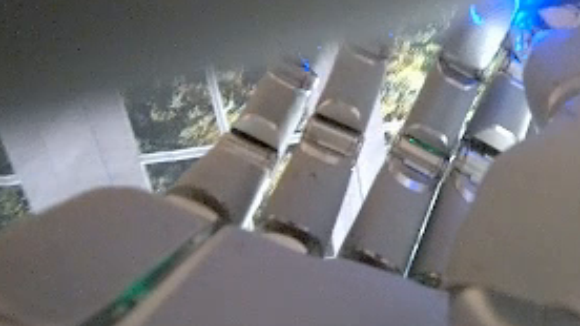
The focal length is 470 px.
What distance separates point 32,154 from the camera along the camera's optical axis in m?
0.743

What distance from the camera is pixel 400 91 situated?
0.636 m

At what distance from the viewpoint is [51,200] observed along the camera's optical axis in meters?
0.766

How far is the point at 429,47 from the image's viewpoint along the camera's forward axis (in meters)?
0.608

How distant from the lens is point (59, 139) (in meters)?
0.728

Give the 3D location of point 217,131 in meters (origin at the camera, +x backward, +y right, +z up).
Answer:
(-0.691, -0.087, 0.040)

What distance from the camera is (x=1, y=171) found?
0.760m

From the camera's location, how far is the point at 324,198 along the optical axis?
0.384 feet

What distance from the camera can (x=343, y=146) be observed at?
0.123 m

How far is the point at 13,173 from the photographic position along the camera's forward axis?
2.488 ft
